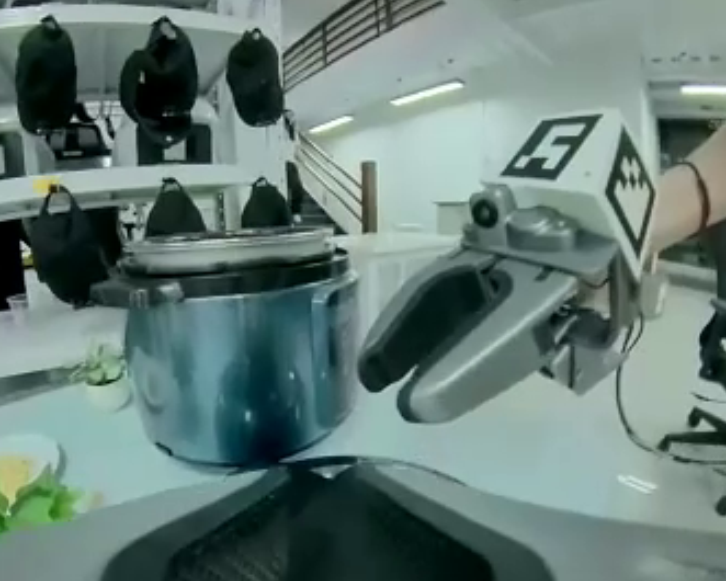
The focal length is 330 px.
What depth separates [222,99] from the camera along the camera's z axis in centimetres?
113.6

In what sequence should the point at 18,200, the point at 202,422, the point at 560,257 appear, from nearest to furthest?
1. the point at 560,257
2. the point at 202,422
3. the point at 18,200

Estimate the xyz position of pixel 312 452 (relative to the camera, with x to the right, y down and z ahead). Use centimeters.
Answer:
(-4.8, 16.3, 30.7)

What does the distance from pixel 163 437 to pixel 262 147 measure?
0.83 meters

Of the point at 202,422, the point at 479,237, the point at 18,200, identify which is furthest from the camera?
the point at 18,200

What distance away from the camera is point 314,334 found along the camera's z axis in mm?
268

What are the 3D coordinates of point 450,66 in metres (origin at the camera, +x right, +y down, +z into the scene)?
(1.217, -2.959, 3.958)

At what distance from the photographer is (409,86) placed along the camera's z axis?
4.61 m

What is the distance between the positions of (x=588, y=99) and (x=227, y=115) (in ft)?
13.47

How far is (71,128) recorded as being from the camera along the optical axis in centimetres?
112.4

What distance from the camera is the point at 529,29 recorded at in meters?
2.74

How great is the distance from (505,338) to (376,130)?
570.8 centimetres

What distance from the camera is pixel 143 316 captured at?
232mm

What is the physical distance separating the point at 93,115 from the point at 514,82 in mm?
4525

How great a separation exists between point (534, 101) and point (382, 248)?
148.72 inches

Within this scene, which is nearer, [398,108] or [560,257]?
[560,257]

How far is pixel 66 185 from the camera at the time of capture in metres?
0.56

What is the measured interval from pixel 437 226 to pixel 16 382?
4.50m

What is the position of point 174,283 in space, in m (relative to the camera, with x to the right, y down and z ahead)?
(-0.135, -0.006, 0.216)

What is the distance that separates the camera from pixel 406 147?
15.994 ft

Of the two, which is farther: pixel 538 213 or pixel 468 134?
pixel 468 134

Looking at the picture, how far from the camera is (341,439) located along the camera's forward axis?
0.33 meters

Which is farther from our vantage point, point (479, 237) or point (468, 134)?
point (468, 134)
